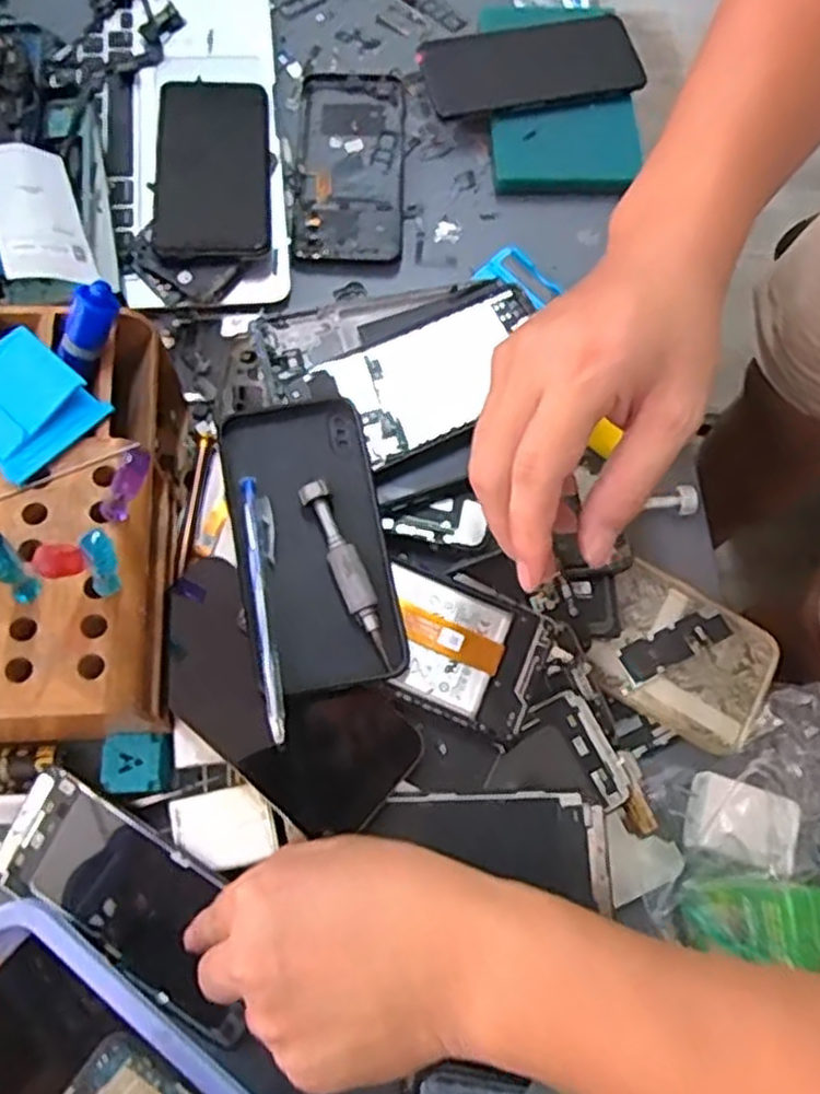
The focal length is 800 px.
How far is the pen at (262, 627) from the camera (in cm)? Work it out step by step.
Edge pixels: (254, 478), (271, 737)
Physical size across the line of sight ~ 13.4 cm
Apparent size = sqrt((271 - 254)**2 + (737 - 478)**2) = 260 px
Depth = focal length * physical size / apparent size = 800 * 13.4 / 260 = 41.2 cm
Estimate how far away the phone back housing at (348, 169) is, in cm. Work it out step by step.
Edge pixels: (349, 74), (345, 264)
Physical size across the line of sight ~ 13.6 cm
Apparent size = sqrt((349 - 345)**2 + (264 - 74)**2) = 190 px
Depth = focal length * physical size / apparent size = 800 * 13.6 / 190 = 57.3 cm
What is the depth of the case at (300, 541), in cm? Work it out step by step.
Edge pixels: (280, 405), (338, 690)
Physical size across the line of sight ~ 15.6 cm
Apparent size = sqrt((338 - 280)**2 + (690 - 405)**2) = 291 px
Depth = focal length * physical size / apparent size = 800 * 15.6 / 291 = 42.9 cm
